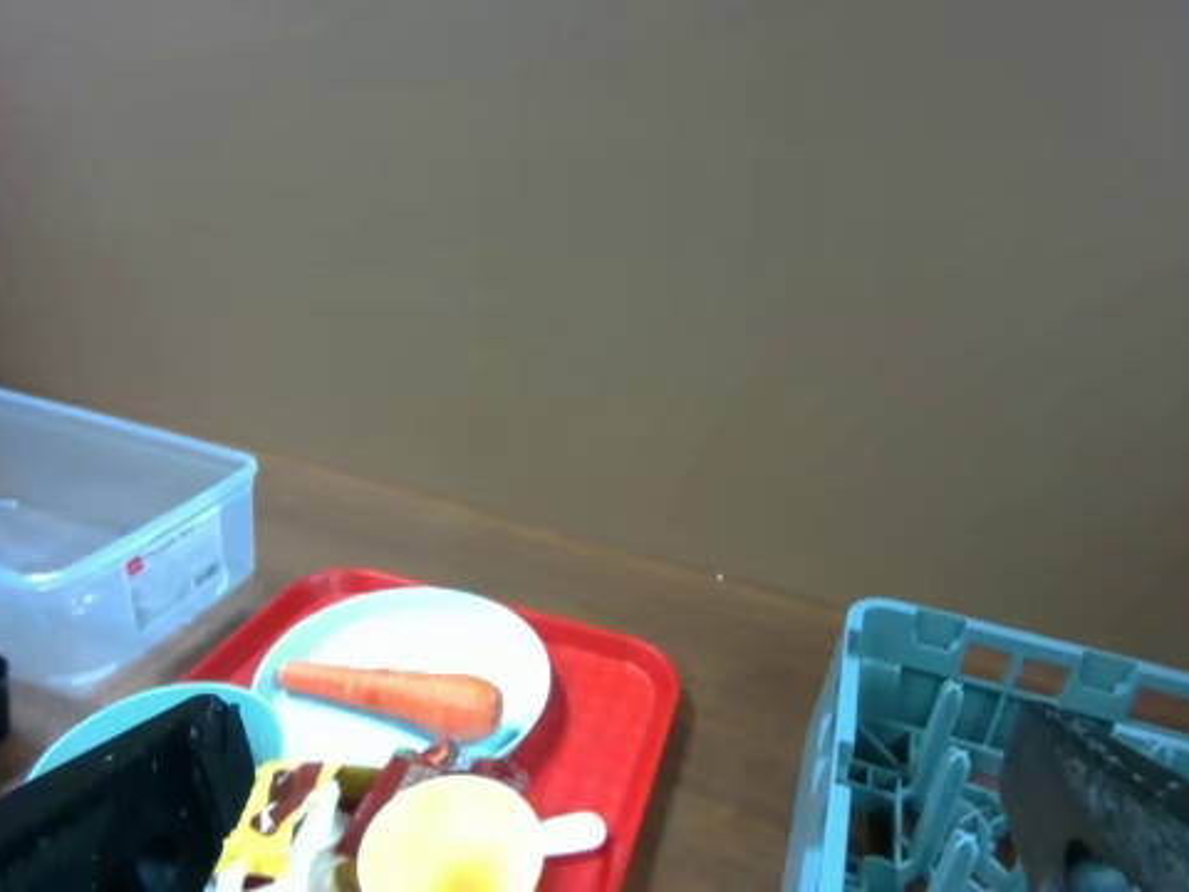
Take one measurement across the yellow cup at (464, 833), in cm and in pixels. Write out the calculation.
Real size: about 7.4 cm
Endpoints: (365, 833), (541, 833)
Size in pixels = 541 - 365 = 176 px
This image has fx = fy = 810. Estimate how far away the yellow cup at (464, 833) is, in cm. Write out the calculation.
Distance = focal length * real size / size in pixels = 810 * 7.4 / 176 = 34.1 cm
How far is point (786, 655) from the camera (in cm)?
60.0
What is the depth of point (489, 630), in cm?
57.2
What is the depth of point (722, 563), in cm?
68.5
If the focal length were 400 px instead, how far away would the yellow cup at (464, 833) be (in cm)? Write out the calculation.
Distance = focal length * real size / size in pixels = 400 * 7.4 / 176 = 16.8 cm
